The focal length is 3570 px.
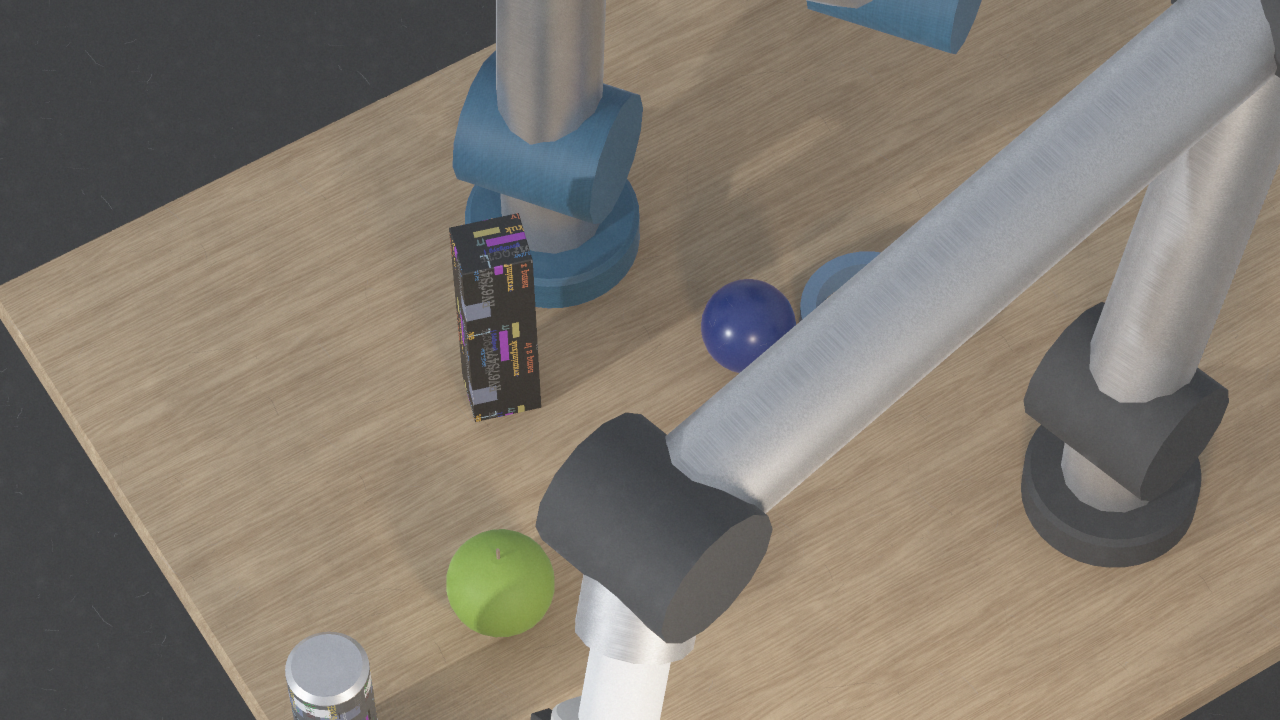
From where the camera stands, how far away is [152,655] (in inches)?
134.96

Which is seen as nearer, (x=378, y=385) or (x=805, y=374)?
(x=805, y=374)

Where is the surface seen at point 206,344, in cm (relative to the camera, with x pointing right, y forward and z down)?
(-30.9, 254.5, -1.1)

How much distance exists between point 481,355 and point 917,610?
34.3 centimetres

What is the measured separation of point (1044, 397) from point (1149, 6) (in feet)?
1.56

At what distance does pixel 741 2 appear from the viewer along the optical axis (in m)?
2.71

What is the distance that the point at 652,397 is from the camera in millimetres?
2516

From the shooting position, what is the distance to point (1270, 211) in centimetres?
260.1

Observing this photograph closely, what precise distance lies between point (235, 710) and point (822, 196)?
3.416 feet

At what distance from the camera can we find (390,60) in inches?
150.70

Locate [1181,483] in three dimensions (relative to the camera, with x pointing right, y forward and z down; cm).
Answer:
(36.8, 243.2, 8.4)

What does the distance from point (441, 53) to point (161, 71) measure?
30.0 centimetres

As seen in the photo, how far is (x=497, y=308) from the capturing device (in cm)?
239.8

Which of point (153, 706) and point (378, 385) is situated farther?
point (153, 706)

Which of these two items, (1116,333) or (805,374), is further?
(1116,333)

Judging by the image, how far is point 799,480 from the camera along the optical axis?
6.714ft

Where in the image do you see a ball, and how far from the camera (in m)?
(744, 322), 2.475 m

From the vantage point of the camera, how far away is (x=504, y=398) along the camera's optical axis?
8.169ft
